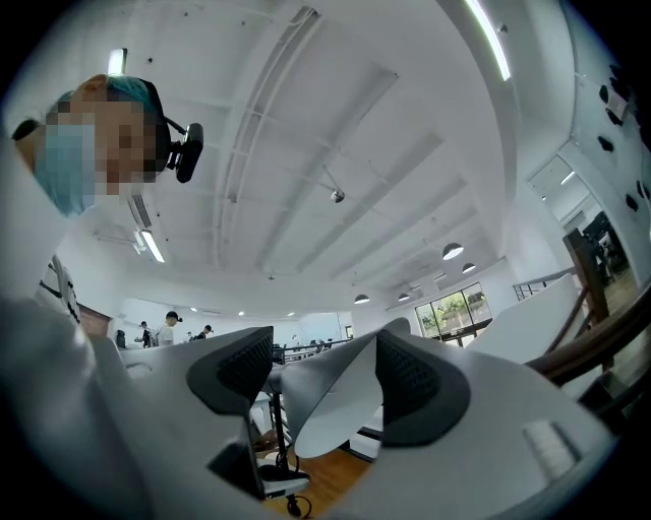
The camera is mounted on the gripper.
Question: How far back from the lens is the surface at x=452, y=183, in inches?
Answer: 109.6 in

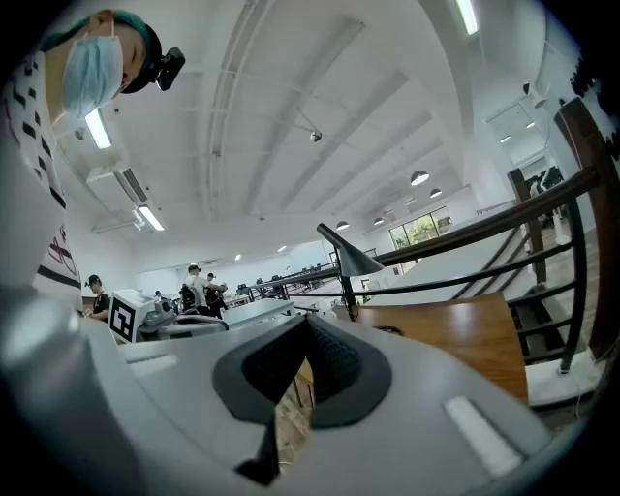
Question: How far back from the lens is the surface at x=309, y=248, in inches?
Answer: 242.3 in

